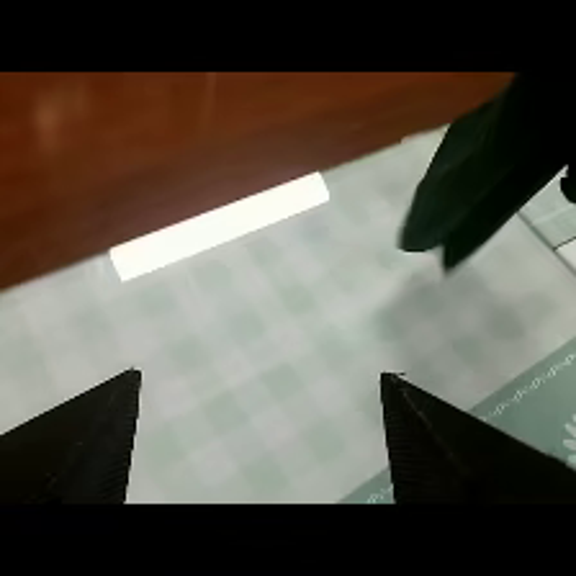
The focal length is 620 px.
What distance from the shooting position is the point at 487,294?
82.3 cm

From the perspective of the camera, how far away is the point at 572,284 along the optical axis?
0.865 metres

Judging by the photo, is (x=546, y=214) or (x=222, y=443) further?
(x=546, y=214)

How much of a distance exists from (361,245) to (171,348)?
29.6 cm

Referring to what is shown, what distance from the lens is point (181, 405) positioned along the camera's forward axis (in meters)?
0.649

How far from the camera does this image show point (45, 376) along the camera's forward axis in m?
0.634

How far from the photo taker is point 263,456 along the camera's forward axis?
0.637 metres

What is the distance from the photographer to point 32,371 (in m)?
0.634

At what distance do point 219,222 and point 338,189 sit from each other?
7.31 inches

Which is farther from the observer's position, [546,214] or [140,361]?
[546,214]

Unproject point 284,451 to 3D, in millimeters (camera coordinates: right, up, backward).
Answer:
(16, -160, -644)

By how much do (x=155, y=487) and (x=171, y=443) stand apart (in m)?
0.046

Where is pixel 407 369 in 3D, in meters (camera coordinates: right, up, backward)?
(0.165, -0.084, -0.731)

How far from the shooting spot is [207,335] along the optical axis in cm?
69.8

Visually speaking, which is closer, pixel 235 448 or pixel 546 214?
pixel 235 448

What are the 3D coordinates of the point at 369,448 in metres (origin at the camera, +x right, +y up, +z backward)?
(0.108, -0.163, -0.665)

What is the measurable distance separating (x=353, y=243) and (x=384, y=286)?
0.074 metres

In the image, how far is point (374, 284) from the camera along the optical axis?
2.592 ft

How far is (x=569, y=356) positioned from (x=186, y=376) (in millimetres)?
491

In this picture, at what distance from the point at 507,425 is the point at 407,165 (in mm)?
408

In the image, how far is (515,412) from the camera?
0.725 m
